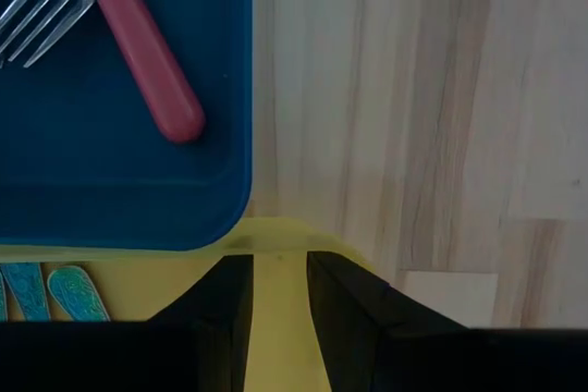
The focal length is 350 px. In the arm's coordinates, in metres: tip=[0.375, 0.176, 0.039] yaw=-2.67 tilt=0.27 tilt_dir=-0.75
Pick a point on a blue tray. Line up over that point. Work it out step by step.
Blue tray: at (44, 167)
Where the gripper would land: (289, 233)
Offset right in the image ≈ -0.104 m
Offset up in the image ≈ 0.029 m
Image right, in the arm's axes = (cos(yaw), sin(yaw)) = (cos(-2.67), sin(-2.67)) = (-0.891, -0.454)
Image up, in the arm's axes = (-sin(yaw), cos(yaw)) = (0.454, -0.891)
Move = offset right × image right + offset up × image up = -0.104 × (-0.891, -0.454) + 0.029 × (0.454, -0.891) = (0.106, 0.021) m
Goal = tip + move = (0.375, 0.176) + (0.106, 0.021) = (0.481, 0.197) m
Distance to move = √(0.106² + 0.021²) = 0.108 m
Lined up before moving (within 0.02 m)? 0.108 ≥ 0.02, so no
